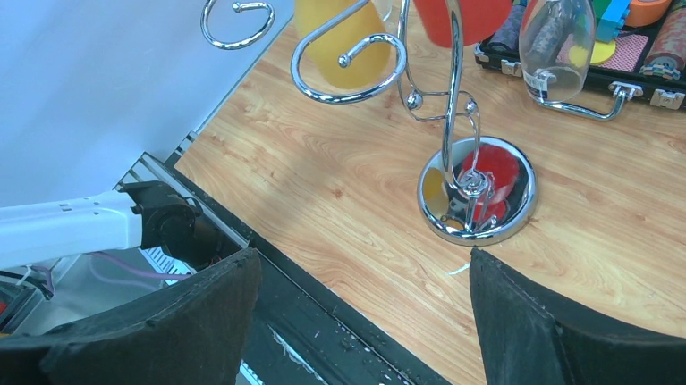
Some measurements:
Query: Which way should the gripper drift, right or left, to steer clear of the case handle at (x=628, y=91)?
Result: left
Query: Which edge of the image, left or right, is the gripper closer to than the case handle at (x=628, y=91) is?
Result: left
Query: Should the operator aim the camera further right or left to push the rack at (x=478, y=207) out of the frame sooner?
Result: left
